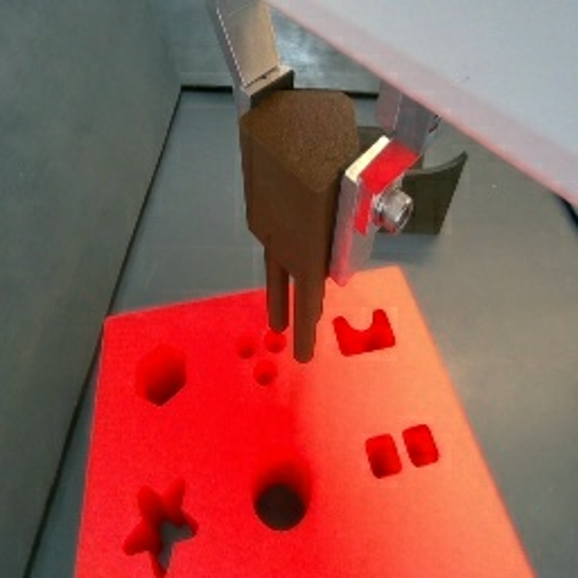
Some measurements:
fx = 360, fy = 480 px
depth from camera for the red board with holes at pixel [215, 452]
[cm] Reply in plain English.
The red board with holes at pixel [215, 452] has a depth from the camera of 20.8 cm.
